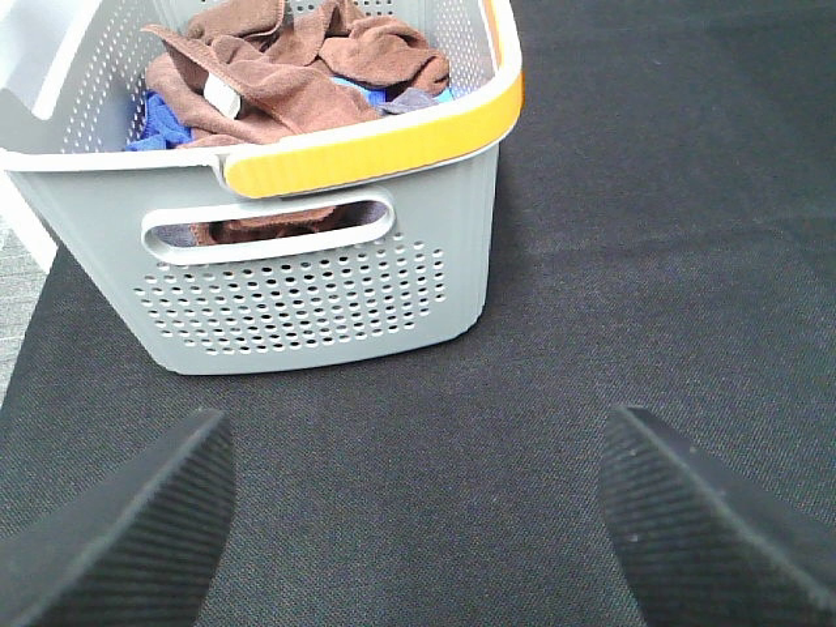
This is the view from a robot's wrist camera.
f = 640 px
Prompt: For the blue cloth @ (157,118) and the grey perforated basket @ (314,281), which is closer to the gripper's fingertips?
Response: the grey perforated basket

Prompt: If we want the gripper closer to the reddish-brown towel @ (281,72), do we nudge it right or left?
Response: left

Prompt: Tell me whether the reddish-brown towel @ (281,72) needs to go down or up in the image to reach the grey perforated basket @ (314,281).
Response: down

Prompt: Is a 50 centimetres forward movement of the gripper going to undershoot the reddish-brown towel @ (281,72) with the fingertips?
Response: no

